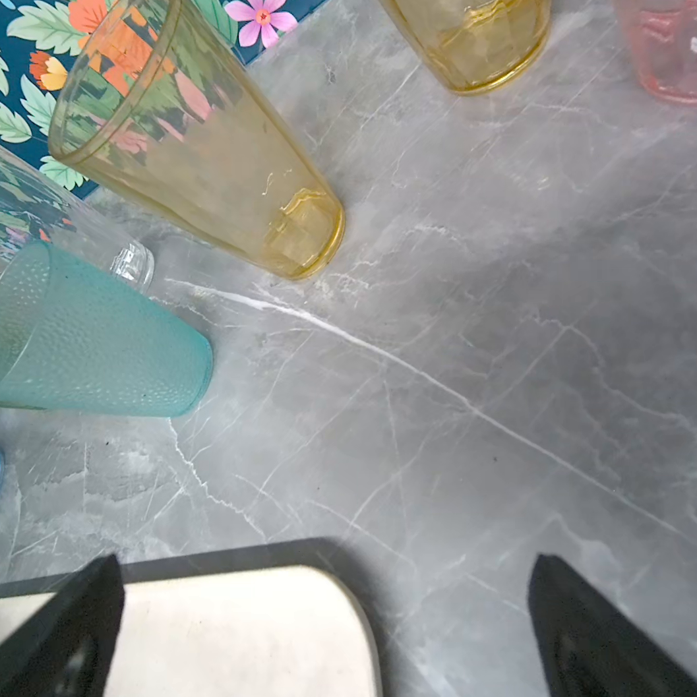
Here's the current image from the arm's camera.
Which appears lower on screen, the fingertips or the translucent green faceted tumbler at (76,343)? The fingertips.
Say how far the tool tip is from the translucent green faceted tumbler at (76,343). 176 millimetres.
